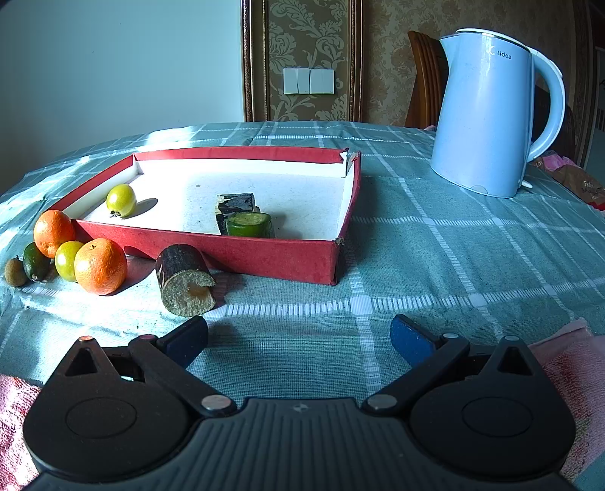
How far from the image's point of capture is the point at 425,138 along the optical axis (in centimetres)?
55.8

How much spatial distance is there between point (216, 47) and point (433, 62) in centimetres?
78.8

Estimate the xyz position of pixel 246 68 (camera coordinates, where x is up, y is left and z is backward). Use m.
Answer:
(0.565, 0.165, -0.725)

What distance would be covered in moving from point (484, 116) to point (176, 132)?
640 mm

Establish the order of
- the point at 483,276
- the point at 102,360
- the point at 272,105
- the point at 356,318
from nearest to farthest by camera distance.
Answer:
the point at 102,360 → the point at 356,318 → the point at 483,276 → the point at 272,105

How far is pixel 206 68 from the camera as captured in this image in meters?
0.744

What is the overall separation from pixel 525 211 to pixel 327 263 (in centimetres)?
31.1

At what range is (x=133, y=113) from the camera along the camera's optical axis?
758 millimetres

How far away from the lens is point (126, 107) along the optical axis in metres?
0.738

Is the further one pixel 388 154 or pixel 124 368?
pixel 388 154

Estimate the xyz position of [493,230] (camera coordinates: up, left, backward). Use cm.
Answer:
(2.2, -20.0, -24.3)

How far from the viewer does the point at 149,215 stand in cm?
26.3

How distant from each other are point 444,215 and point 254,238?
0.674ft

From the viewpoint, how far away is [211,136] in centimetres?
52.7

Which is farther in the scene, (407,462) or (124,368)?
(124,368)

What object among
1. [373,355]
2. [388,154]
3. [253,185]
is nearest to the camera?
[373,355]

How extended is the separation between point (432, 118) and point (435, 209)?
2.738 ft

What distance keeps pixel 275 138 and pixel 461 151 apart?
327mm

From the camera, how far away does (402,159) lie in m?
0.410

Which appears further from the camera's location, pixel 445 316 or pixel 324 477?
pixel 445 316

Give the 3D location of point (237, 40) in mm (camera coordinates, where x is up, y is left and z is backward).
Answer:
(682, 201, -709)

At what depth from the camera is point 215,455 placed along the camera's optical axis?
3.9 cm

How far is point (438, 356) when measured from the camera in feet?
0.242
